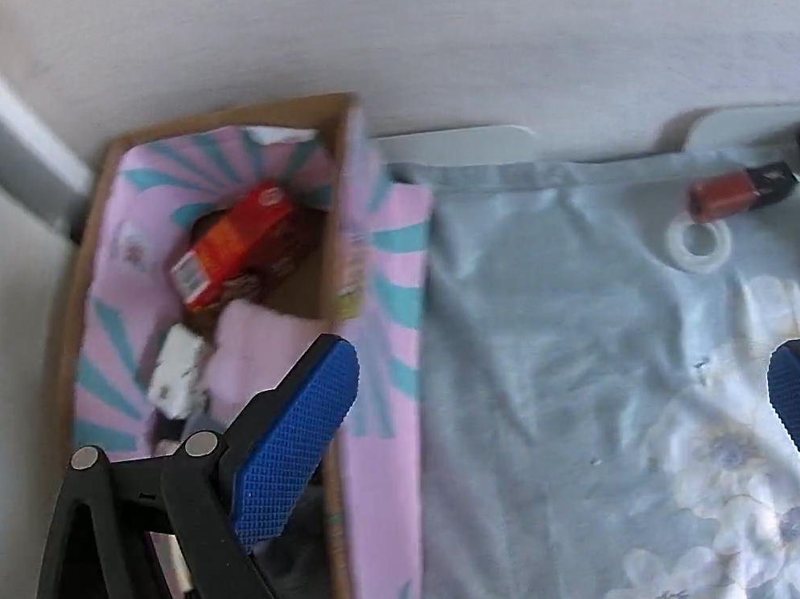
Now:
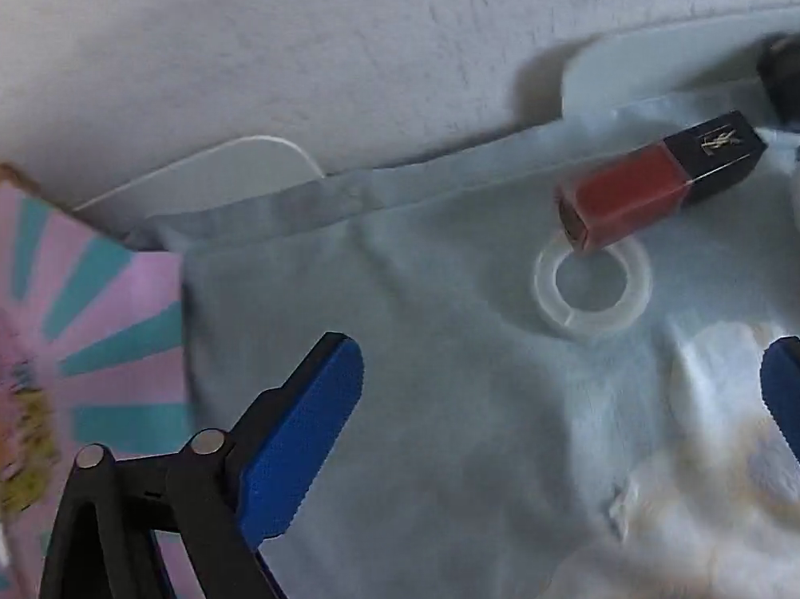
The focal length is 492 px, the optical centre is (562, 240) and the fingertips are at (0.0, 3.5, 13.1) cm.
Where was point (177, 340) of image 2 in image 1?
[421, 246]
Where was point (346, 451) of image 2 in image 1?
[543, 325]
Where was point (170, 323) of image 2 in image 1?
[418, 233]
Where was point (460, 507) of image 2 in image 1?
[613, 362]
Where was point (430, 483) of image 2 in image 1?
[596, 346]
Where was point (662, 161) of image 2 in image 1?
[742, 182]
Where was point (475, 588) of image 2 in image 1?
[613, 418]
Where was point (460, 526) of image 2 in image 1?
[611, 375]
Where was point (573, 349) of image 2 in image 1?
[686, 276]
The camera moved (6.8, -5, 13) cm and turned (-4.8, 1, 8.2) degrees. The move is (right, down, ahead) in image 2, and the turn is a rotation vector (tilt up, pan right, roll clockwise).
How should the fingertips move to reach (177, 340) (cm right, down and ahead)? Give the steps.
Match in image 1: (421, 246)
Lens distortion: too large to triangulate
Depth ≈ 14.7 cm
Right of the camera ≈ -15.2 cm
Down from the camera ≈ 4.0 cm
Offset = (right, down, depth) − fingertips = (-15.2, 4.0, 14.7) − (0.0, 3.5, 13.1) = (-15.2, 0.5, 1.6) cm
Is that point where the fingertips would close? no
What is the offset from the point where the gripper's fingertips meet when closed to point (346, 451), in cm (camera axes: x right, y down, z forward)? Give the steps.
Match in image 1: (543, 325)
Lens distortion: too large to triangulate
Depth ≈ 15.3 cm
Right of the camera ≈ -7.8 cm
Down from the camera ≈ 7.6 cm
Offset = (right, down, depth) − fingertips = (-7.8, 7.6, 15.3) − (0.0, 3.5, 13.1) = (-7.8, 4.1, 2.2) cm
Is that point where the fingertips would close? no
